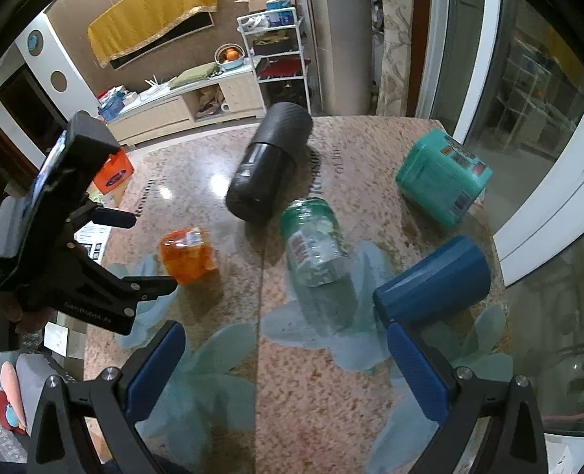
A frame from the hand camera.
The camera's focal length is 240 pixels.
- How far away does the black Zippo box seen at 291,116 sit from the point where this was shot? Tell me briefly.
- I can't tell, because I don't see any black Zippo box.
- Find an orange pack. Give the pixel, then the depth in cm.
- 189,255, 25.2 centimetres
